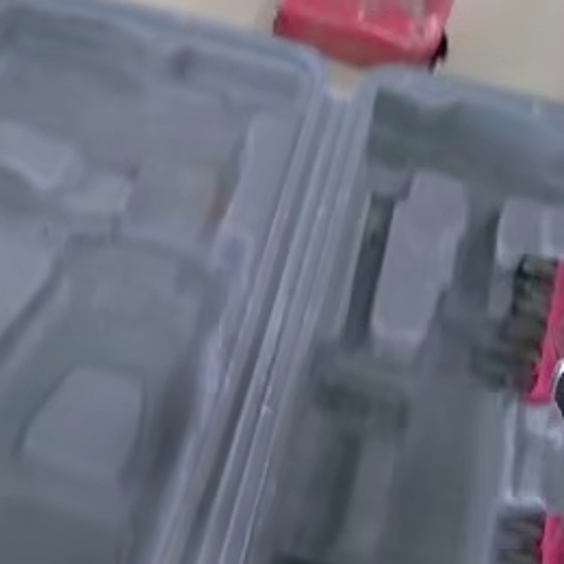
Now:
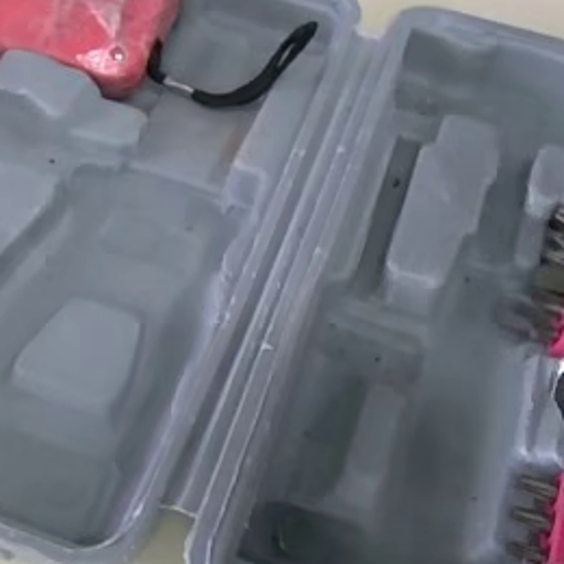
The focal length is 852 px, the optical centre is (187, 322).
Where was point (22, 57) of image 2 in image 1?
[9, 129]
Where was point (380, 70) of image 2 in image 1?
[353, 131]
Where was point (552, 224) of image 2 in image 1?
[520, 274]
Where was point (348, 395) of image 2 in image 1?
[343, 450]
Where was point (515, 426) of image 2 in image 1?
[499, 472]
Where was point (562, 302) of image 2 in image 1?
[535, 350]
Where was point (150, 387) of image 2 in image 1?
[157, 452]
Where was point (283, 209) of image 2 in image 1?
[270, 272]
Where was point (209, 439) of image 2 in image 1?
[219, 503]
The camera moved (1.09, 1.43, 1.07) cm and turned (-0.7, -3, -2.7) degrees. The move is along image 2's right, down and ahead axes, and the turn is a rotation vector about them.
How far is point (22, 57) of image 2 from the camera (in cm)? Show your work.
In image 1: (9, 129)
Lens distortion: small
Without the rotation = (9, 129) rotated by (0.7, 3, 2.7) degrees = (64, 113)
Disparity in y = 113 − 57 = 56 px
Pixels from centre = 113 − 322 = -209 px
Depth = (focal length × move down − pixels from centre × move ahead) / disparity = (852 × 1.43 − (-209) × 1.07) / 56 = (1218.36 − (-223.63)) / 56 = 1441.99 / 56 = 25.7 cm
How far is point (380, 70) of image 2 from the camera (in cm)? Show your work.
In image 1: (353, 131)
Lens distortion: small
Without the rotation = (353, 131) rotated by (0.7, 3, 2.7) degrees = (410, 127)
Disparity in y = 127 − 70 = 57 px
Pixels from centre = 127 − 322 = -195 px
Depth = (focal length × move down − pixels from centre × move ahead) / disparity = (852 × 1.43 − (-195) × 1.07) / 57 = (1218.36 − (-208.65)) / 57 = 1427.01 / 57 = 25.0 cm
